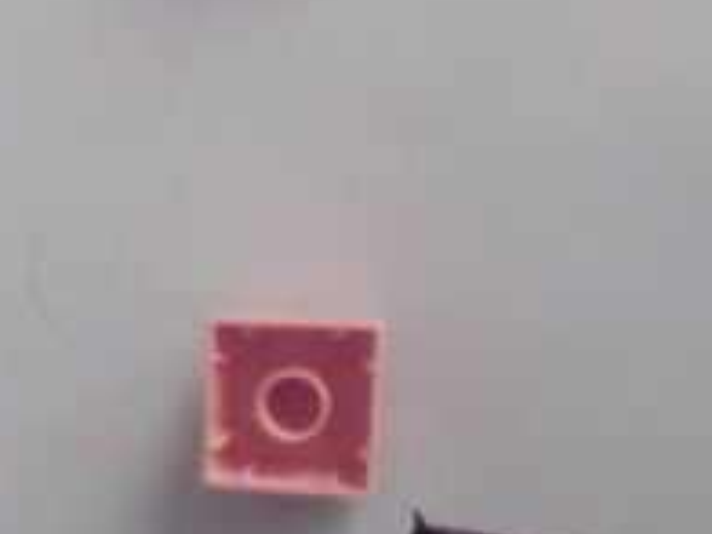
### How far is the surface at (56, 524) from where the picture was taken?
Roughly 6.7 in.

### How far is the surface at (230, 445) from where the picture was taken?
Roughly 5.8 in.

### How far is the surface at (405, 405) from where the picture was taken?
Roughly 6.6 in.

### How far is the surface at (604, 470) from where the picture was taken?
Roughly 6.4 in.

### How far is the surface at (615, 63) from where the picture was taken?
Roughly 6.5 in.

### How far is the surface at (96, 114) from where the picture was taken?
Roughly 6.8 in.

